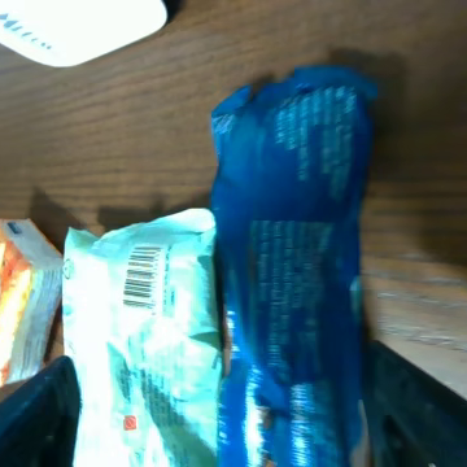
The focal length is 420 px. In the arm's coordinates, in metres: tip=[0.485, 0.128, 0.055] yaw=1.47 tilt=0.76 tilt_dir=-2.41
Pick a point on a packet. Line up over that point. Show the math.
Packet: at (293, 130)
Spot straight below the gripper: (253, 366)
Error right in the picture ≈ 0.011 m
Error up in the picture ≈ 0.062 m
Picture right, in the arm's axes = (cos(yaw), sin(yaw)) = (cos(1.47), sin(1.47)) = (0.101, 0.995)
Picture up, in the arm's axes = (-sin(yaw), cos(yaw)) = (-0.995, 0.101)
Move = error right × picture right + error up × picture up = 0.011 × (0.101, 0.995) + 0.062 × (-0.995, 0.101) = (-0.061, 0.017) m
New position = tip + move = (0.485, 0.128) + (-0.061, 0.017) = (0.424, 0.145) m
Length of the move = √((-0.061)² + 0.017²) = 0.063 m
Lined up already (within 0.02 m)? 0.063 ≥ 0.02, so no
